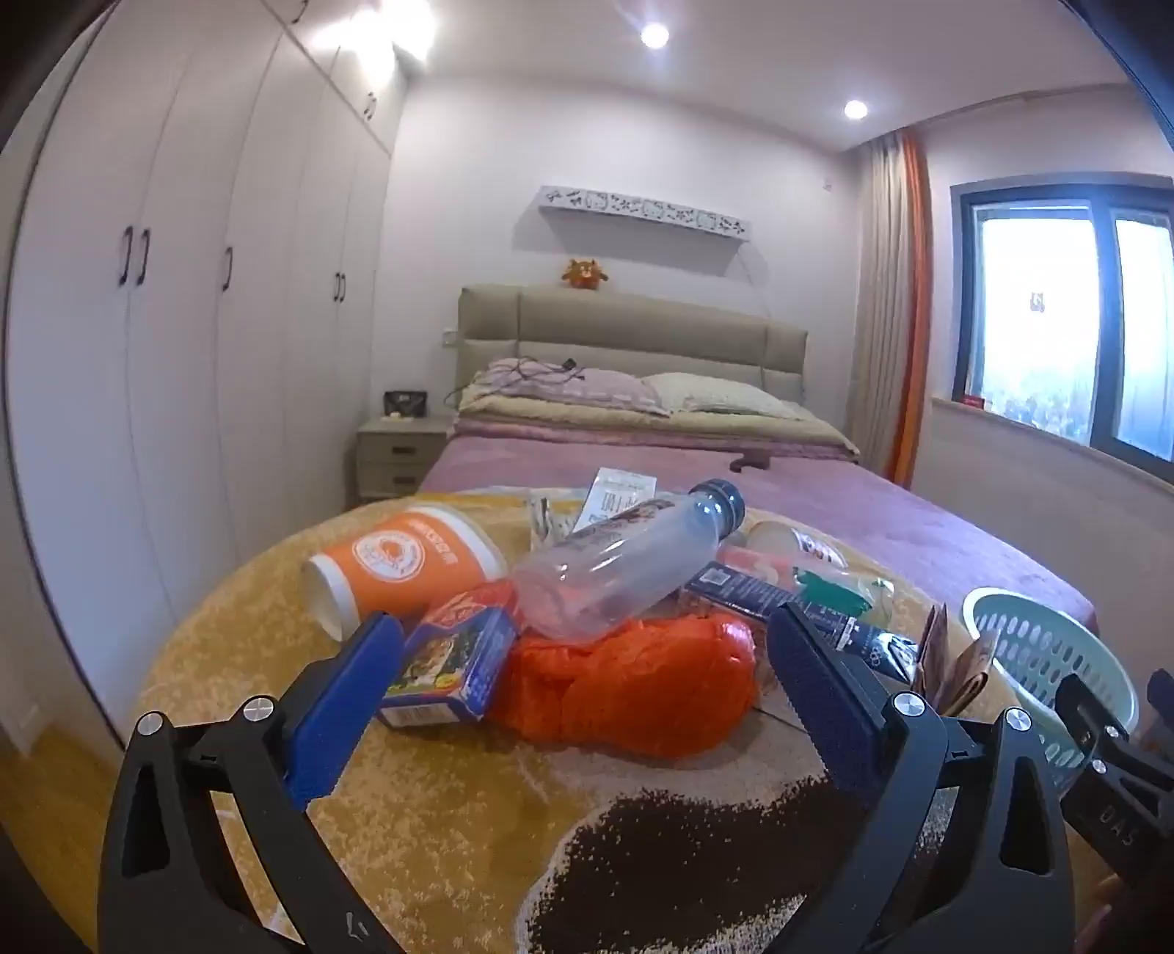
Operator: To push the bottle at pixel (617,568) away from the orange paper cup, which side of the bottle at pixel (617,568) does my hand go on, right or left, from the camera's view?
Robot: left
Operator: If a box is put right beside the bottle at pixel (617,568) on its right-hand side in the picture, is it horizontally closer to the orange paper cup than the bottle at pixel (617,568) is?
Robot: no
